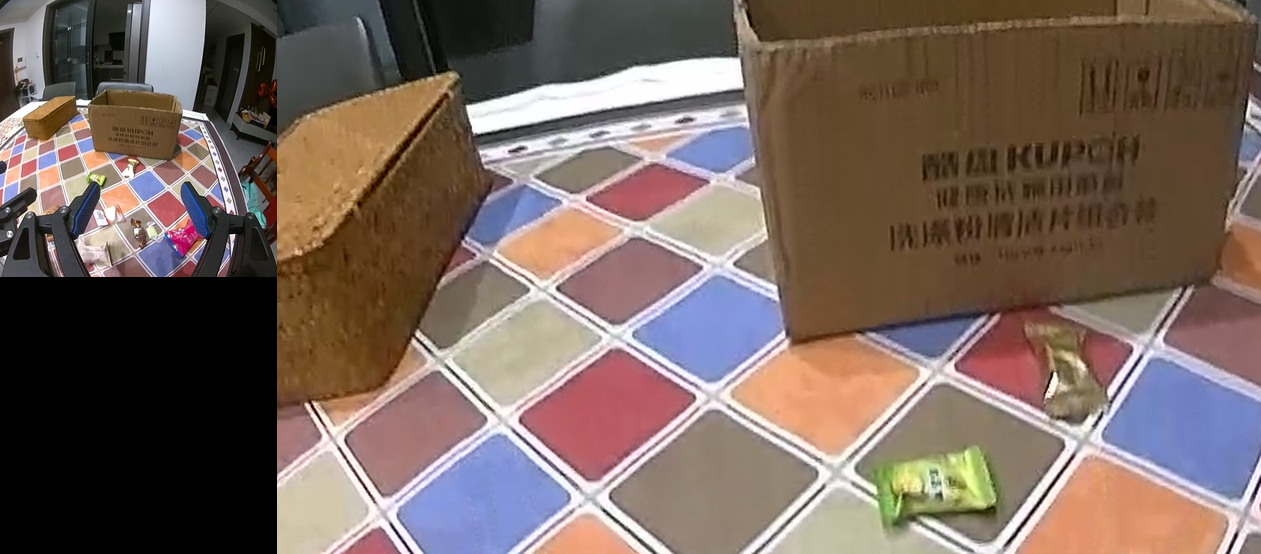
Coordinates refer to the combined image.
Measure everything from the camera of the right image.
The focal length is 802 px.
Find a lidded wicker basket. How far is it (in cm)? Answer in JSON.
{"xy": [324, 242], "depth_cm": 34.2}
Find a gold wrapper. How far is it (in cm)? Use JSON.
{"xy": [1067, 366], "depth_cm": 34.6}
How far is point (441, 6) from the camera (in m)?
3.022
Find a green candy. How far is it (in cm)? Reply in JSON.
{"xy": [935, 483], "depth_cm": 29.9}
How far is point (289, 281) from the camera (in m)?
0.344
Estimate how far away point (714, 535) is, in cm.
30.6
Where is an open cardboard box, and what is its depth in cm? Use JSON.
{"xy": [1000, 151], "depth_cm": 33.0}
